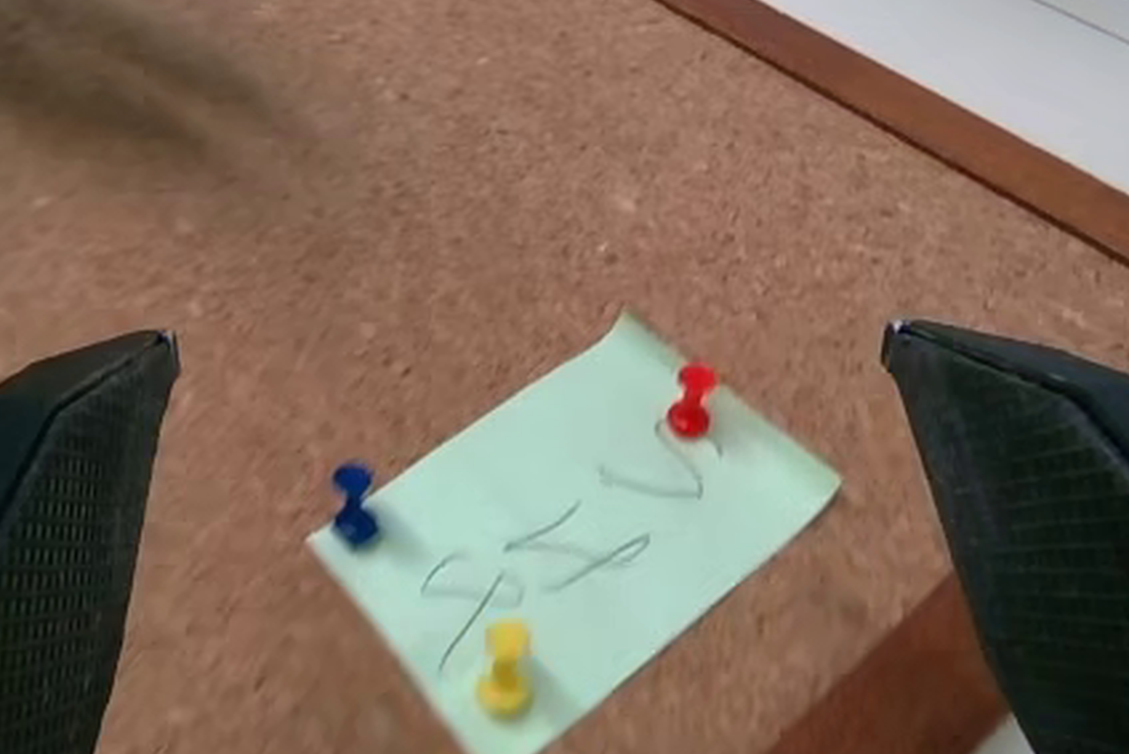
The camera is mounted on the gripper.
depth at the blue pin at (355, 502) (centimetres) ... 16.7
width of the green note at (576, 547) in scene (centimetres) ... 5.0
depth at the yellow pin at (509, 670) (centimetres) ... 15.0
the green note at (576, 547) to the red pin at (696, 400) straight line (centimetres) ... 3.2
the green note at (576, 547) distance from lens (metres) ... 0.170
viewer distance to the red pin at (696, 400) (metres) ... 0.178
